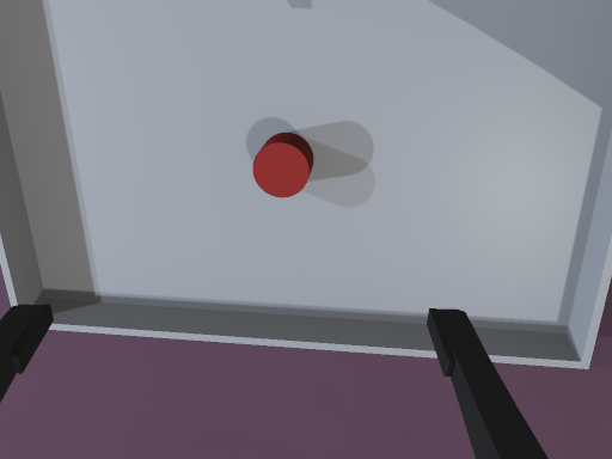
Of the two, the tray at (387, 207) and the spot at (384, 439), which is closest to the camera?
Closer: the tray at (387, 207)

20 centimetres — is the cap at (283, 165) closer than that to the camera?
no

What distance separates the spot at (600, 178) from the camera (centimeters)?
About 26.6 centimetres from the camera.

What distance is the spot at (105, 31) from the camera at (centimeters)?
I'd say 26.8 centimetres.

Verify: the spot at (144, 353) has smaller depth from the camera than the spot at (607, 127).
no

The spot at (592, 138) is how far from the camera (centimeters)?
Roughly 25.9 centimetres from the viewpoint.

